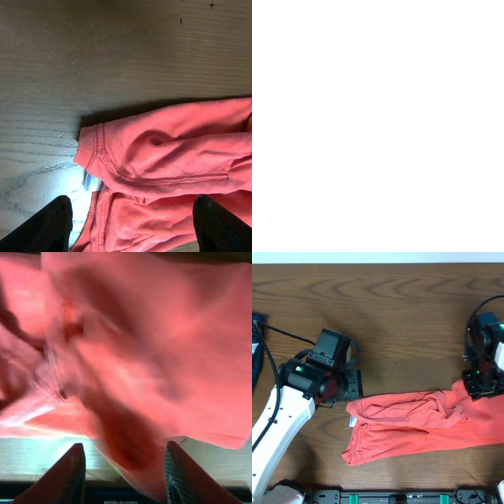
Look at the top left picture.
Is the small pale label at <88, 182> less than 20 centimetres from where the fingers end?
yes
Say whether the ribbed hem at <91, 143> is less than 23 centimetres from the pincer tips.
yes
